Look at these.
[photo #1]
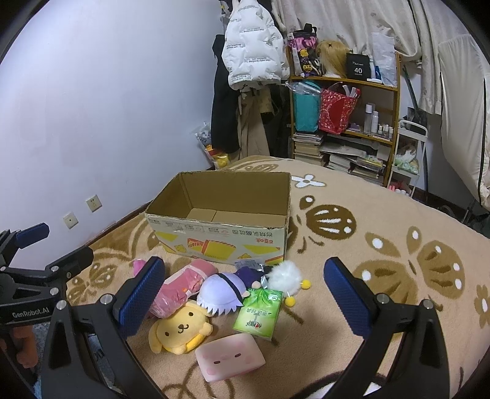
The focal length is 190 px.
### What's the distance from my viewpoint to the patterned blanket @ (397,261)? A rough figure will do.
Somewhere near 267 mm.

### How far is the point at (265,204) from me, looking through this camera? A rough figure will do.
Maybe 402 mm.

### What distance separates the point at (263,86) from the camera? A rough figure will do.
Close to 1053 mm.

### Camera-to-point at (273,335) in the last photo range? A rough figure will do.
218 mm from the camera.

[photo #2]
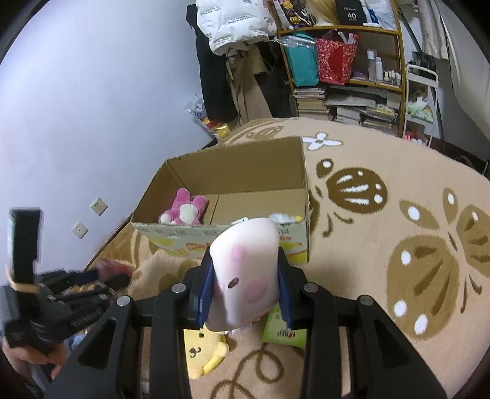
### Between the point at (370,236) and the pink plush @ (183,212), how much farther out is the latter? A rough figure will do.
By about 83 mm.

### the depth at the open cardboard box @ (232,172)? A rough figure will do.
It's 323 mm away.

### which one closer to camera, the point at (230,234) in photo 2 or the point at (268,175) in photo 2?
Looks like the point at (230,234) in photo 2.

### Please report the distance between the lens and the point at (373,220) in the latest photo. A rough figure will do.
Looks like 246 mm.

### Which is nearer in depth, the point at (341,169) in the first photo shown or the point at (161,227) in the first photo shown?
Closer: the point at (161,227) in the first photo shown

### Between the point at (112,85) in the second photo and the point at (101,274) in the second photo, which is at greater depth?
Probably the point at (112,85) in the second photo.

